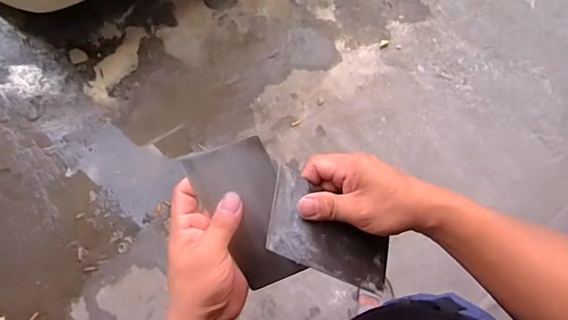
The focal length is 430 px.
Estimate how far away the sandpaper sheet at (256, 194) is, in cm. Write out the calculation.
Endpoints: (217, 147), (286, 277)
Physical size ≈ 13.1 cm
Apparent size = √((286 - 217)² + (277 - 147)²) = 147 px
Depth = focal length × physical size / apparent size = 430 × 13.1 / 147 = 38.3 cm
